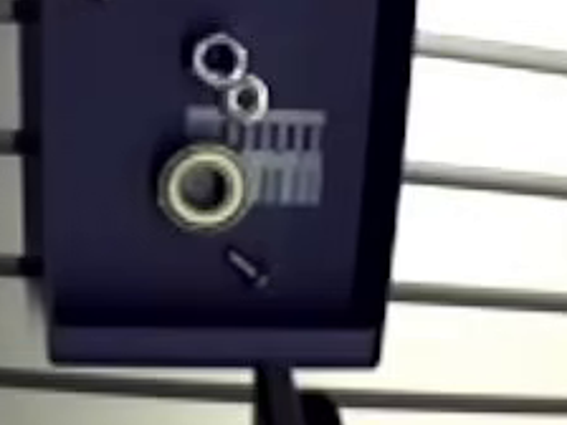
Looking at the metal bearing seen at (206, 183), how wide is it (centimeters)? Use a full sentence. The metal bearing seen at (206, 183) has a width of 3.2 centimeters.
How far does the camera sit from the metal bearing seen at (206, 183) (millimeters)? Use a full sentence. The metal bearing seen at (206, 183) lies at roughly 356 millimeters from the camera.
